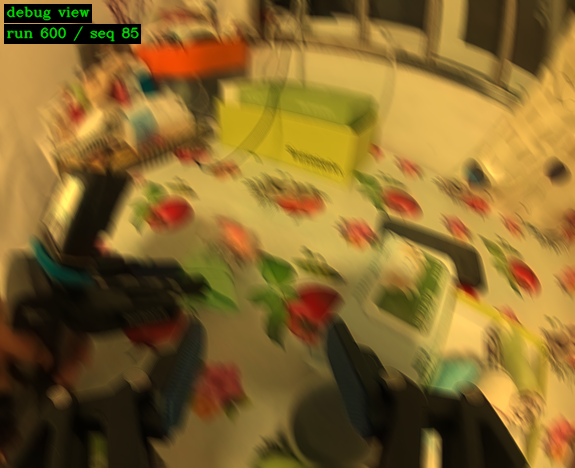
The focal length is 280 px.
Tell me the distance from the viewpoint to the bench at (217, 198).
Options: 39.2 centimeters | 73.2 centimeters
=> 39.2 centimeters
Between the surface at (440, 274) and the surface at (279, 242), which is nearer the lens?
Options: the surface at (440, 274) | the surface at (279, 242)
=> the surface at (440, 274)
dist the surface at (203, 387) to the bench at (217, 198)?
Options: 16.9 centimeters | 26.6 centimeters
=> 26.6 centimeters
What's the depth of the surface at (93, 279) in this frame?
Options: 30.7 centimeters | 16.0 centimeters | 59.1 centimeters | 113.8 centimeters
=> 16.0 centimeters
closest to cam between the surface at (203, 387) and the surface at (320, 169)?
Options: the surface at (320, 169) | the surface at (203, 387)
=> the surface at (203, 387)
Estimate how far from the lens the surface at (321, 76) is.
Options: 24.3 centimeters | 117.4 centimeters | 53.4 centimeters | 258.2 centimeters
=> 53.4 centimeters
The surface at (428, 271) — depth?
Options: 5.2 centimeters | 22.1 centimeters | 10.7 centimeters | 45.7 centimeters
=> 22.1 centimeters
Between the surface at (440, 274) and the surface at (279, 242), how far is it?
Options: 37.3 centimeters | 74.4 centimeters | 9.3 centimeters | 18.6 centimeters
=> 18.6 centimeters
